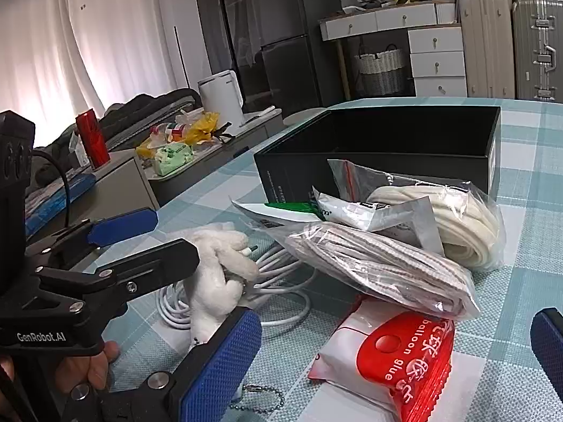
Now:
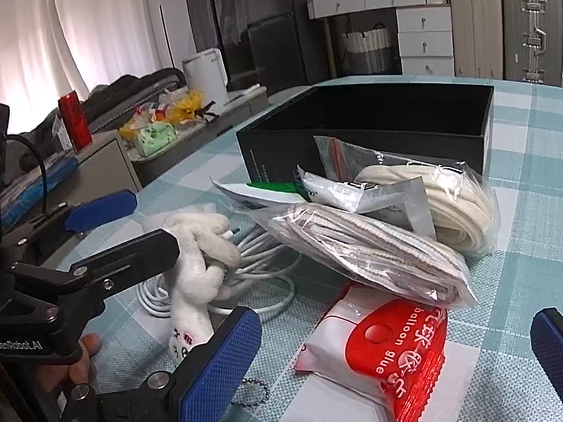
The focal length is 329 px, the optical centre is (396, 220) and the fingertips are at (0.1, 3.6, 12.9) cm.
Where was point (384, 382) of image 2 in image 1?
[393, 388]
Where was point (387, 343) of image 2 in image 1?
[396, 352]
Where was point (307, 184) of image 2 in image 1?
[322, 204]
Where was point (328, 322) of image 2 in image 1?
[341, 333]
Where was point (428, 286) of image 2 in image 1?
[434, 298]
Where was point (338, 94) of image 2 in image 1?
[350, 118]
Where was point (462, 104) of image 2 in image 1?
[468, 126]
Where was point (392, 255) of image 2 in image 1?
[401, 269]
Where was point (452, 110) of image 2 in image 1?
[458, 131]
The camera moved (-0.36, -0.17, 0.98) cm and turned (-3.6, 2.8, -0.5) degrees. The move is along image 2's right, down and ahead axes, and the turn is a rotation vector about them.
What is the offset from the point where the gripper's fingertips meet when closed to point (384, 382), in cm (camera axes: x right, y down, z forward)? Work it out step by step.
In image 1: (393, 388)
Lens distortion: too large to triangulate
Depth ~ 11.8 cm
Right of the camera ~ -0.5 cm
Down from the camera ~ 6.4 cm
From the fingertips = (right, down, depth) - fingertips = (-0.5, 6.4, 11.8) - (0.1, 3.6, 12.9) = (-0.6, 2.8, -1.1) cm
Would closing now pinch that exact spot? no
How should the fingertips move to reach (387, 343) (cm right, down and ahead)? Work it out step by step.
In image 1: (396, 352)
Lens distortion: too large to triangulate
Depth ~ 13.0 cm
Right of the camera ~ -0.4 cm
Down from the camera ~ 5.1 cm
From the fingertips = (right, down, depth) - fingertips = (-0.4, 5.1, 13.0) - (0.1, 3.6, 12.9) = (-0.5, 1.5, 0.1) cm
Would closing now pinch that exact spot? maybe
